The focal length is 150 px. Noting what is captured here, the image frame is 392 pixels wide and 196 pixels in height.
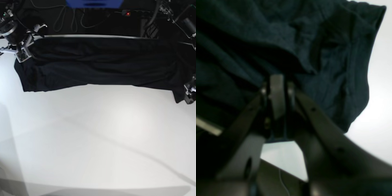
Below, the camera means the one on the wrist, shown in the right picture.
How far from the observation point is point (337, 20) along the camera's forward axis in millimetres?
154

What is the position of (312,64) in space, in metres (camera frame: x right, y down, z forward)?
(0.017, -0.033, 0.149)

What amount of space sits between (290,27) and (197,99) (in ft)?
0.36

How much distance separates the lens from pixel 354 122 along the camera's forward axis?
17.0cm

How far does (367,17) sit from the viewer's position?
0.16 m

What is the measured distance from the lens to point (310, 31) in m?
0.15

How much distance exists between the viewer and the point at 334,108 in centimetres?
15.6

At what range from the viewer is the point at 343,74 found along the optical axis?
161 millimetres

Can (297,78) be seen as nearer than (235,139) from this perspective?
No

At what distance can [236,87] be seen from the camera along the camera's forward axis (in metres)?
0.13

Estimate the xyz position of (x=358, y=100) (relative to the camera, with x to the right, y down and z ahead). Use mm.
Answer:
(68, 2, 163)

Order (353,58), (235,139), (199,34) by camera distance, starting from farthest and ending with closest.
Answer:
(353,58) → (199,34) → (235,139)

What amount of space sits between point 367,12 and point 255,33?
0.12 metres

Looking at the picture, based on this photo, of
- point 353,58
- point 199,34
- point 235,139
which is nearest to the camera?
point 235,139

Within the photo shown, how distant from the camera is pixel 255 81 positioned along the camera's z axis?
5.38 inches

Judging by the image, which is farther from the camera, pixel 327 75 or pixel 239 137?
pixel 327 75

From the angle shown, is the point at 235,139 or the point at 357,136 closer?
the point at 235,139

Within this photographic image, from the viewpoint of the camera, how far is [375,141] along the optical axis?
0.18 meters

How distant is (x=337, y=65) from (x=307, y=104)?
0.295ft

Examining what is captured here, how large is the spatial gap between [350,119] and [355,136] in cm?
2.7

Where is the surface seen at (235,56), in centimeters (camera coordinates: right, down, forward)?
(-5.4, -3.8, 13.3)

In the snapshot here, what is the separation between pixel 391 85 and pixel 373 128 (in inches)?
2.15
